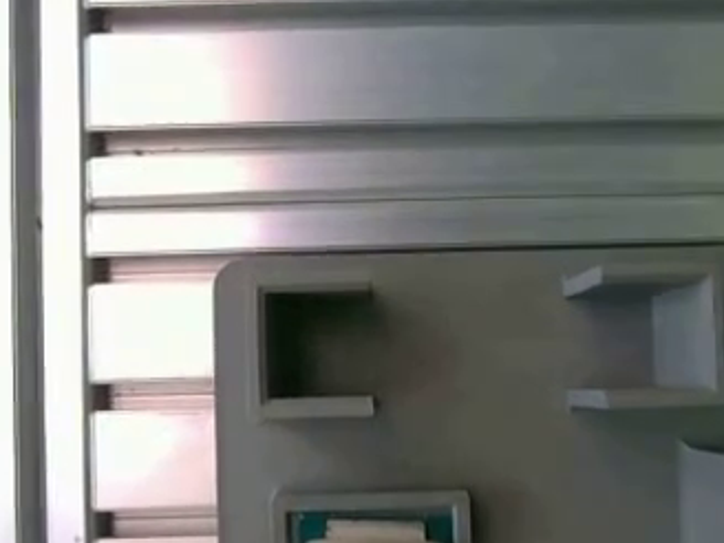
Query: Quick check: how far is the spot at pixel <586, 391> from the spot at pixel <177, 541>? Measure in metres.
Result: About 0.132 m apart.
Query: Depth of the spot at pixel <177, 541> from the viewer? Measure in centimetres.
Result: Roughly 26.7 cm from the viewpoint.
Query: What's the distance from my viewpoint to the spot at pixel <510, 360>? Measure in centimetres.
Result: I'd say 26.8 cm.
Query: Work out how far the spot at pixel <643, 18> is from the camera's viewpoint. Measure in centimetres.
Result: It's about 28.8 cm away.
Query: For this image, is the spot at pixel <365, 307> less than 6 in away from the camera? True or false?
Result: False.
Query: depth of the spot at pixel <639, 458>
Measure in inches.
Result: About 10.4 in from the camera.
